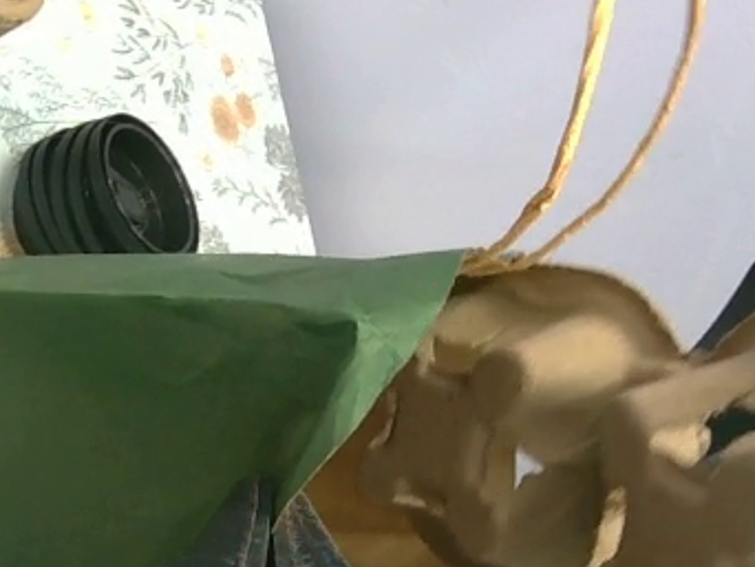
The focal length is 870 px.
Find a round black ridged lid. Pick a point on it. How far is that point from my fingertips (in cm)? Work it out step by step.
Where the fingertips would meet: at (270, 505), depth ≈ 14.9 cm
Round black ridged lid: at (104, 193), depth ≈ 44.7 cm
Ahead = object depth − fingertip depth = 44.7 − 14.9 = 29.8 cm
Right of the fingertips ≈ -8.8 cm
Down from the fingertips ≈ -12.5 cm
Straight-line distance = √(ahead² + right² + down²) = √(29.8² + (-8.8)² + (-12.5)²) = 33.5 cm
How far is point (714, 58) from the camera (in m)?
0.66
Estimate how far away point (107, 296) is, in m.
0.15
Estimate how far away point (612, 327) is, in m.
0.24
